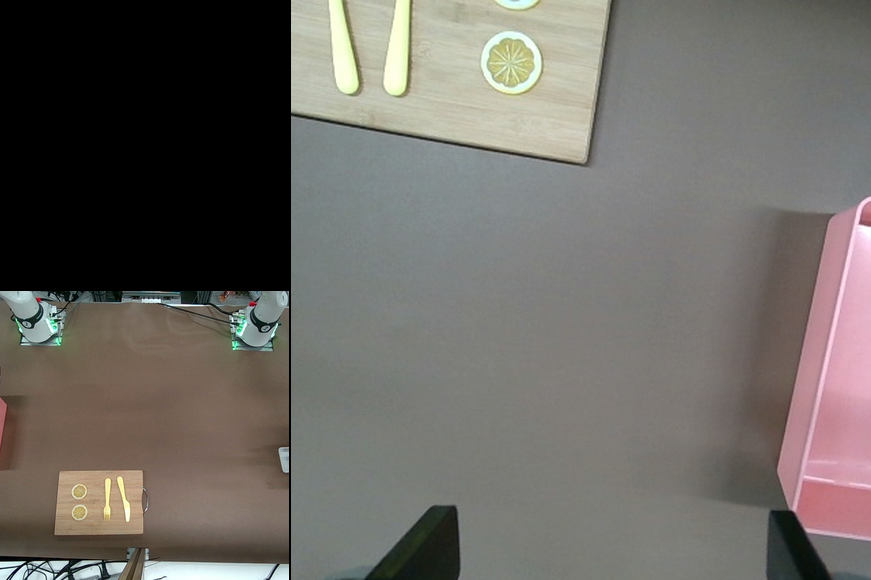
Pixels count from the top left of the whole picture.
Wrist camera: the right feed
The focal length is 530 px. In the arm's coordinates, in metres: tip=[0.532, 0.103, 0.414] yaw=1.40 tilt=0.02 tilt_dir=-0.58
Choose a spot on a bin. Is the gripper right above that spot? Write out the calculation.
Bin: pixel (827, 354)
Going straight down, the gripper lands at: (642, 331)
Error right in the image ~ 0.171 m
Error up in the image ~ -0.010 m
Image right, in the arm's axes = (cos(yaw), sin(yaw)) = (cos(1.40), sin(1.40)) = (0.170, 0.985)
Image up, in the arm's axes = (-sin(yaw), cos(yaw)) = (-0.985, 0.170)
Move = error right * image right + error up * image up = 0.171 * (0.170, 0.985) + (-0.010) * (-0.985, 0.170) = (0.039, 0.167) m
New position = tip + move = (0.532, 0.103) + (0.039, 0.167) = (0.571, 0.270) m
Distance to move = sqrt(0.039**2 + 0.167**2) = 0.171 m
Lined up (within 0.02 m)? 0.171 >= 0.02, so no
